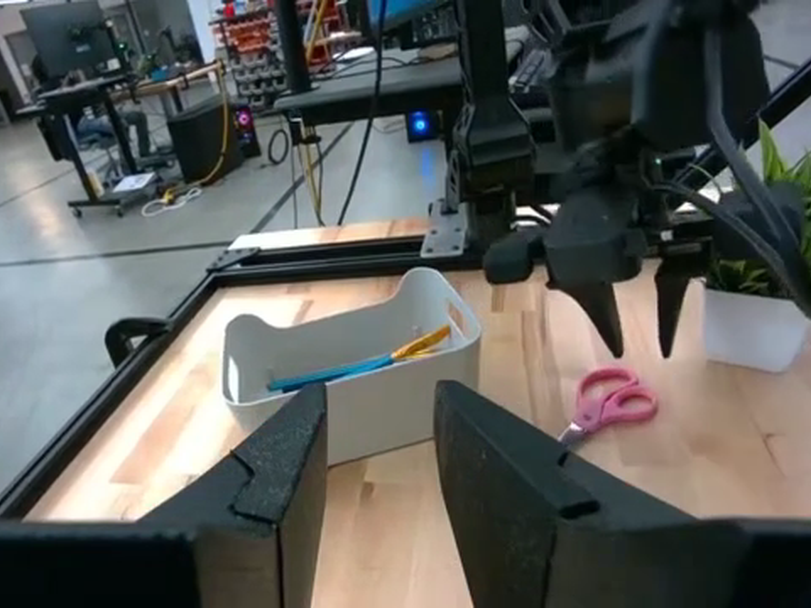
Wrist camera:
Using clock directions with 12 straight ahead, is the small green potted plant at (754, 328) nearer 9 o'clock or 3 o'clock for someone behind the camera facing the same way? 3 o'clock
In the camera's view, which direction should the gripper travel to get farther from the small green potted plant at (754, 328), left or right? left
